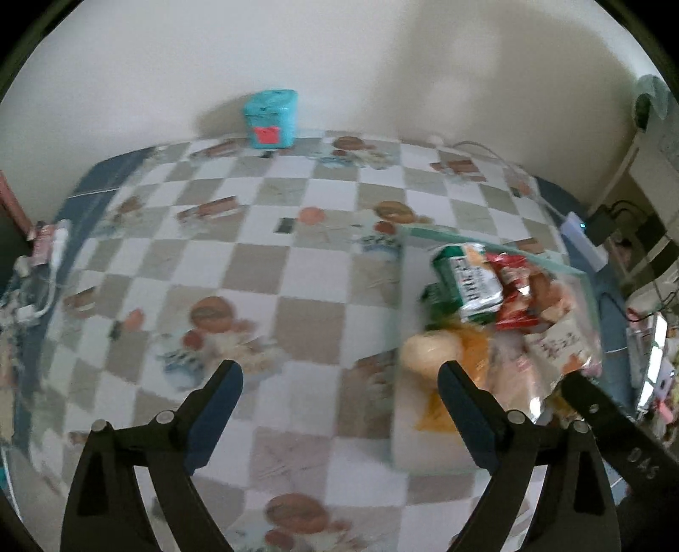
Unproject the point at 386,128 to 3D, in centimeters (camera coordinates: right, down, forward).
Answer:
(8.6, -29.4, 39.6)

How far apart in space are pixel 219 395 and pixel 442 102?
0.494m

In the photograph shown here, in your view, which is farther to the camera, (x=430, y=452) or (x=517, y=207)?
(x=517, y=207)

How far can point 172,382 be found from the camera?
0.199 meters

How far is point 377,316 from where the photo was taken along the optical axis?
242mm

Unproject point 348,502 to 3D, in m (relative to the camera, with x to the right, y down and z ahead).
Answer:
(0.008, 0.170, 0.160)

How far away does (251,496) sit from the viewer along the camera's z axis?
15.7 centimetres

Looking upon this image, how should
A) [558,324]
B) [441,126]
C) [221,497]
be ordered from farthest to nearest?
[441,126] → [558,324] → [221,497]

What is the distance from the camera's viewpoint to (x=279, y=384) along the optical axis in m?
0.207

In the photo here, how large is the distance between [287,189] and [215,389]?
297mm

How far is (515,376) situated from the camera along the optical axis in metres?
0.151

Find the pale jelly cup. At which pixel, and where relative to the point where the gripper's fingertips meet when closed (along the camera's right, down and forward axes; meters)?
(429, 350), offset (0.067, 0.008, 0.050)

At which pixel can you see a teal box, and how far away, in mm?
[271,119], 318 mm

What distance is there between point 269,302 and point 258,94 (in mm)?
339

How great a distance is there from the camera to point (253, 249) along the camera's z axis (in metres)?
0.274

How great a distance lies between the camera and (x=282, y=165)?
0.351 m

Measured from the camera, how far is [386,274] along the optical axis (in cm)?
26.5

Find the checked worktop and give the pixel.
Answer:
(263,271)
